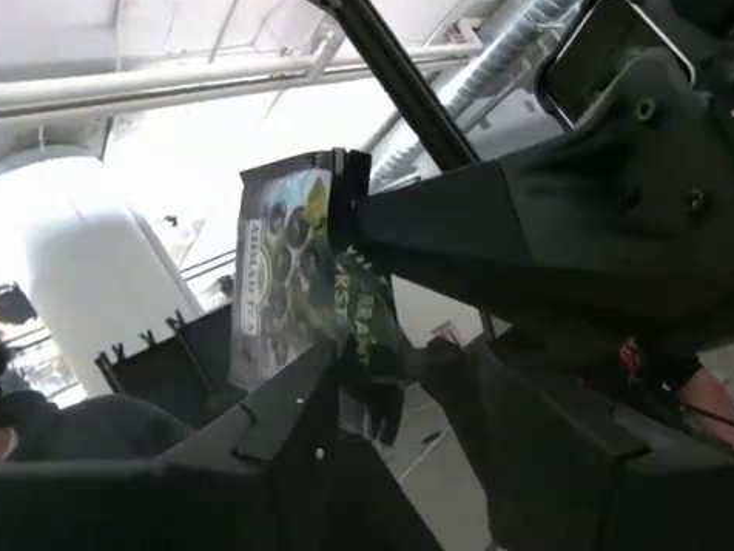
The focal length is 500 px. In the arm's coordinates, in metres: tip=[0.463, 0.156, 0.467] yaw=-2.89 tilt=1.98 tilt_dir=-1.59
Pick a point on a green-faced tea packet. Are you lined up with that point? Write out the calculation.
Green-faced tea packet: at (290, 273)
Spot straight below the gripper: (415, 362)
Offset right in the picture: about -0.014 m
Offset up in the picture: about 0.009 m
Picture right, in the arm's axes = (cos(yaw), sin(yaw)) = (cos(-2.89), sin(-2.89)) = (-0.969, -0.249)
Picture up, in the arm's axes = (-sin(yaw), cos(yaw)) = (0.249, -0.969)
Move = offset right * picture right + offset up * picture up = -0.014 * (-0.969, -0.249) + 0.009 * (0.249, -0.969) = (0.016, -0.005) m
Goal = tip + move = (0.463, 0.156) + (0.016, -0.005) = (0.479, 0.151) m
Length of the move = sqrt(0.016^2 + (-0.005)^2) = 0.017 m
Lined up (within 0.02 m)? 0.017 < 0.02, so yes
